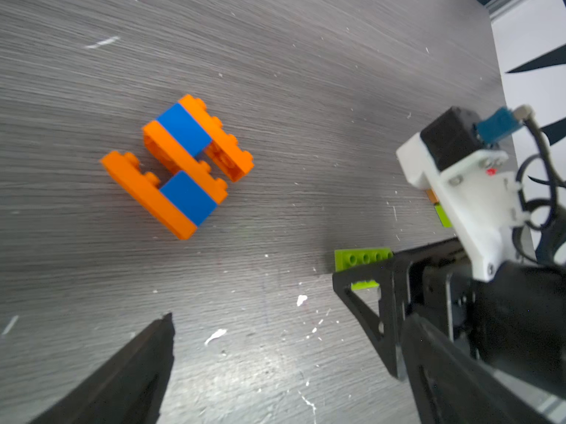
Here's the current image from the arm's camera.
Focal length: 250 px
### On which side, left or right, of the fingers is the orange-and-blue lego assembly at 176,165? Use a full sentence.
Measured against the claw, the orange-and-blue lego assembly at 176,165 lies left.

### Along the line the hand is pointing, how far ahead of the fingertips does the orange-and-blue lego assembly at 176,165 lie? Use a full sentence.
The approach-axis offset between the TCP and the orange-and-blue lego assembly at 176,165 is 91 millimeters.

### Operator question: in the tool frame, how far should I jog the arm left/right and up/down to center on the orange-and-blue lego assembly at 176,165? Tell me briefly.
Go 70 millimeters left and 31 millimeters up.

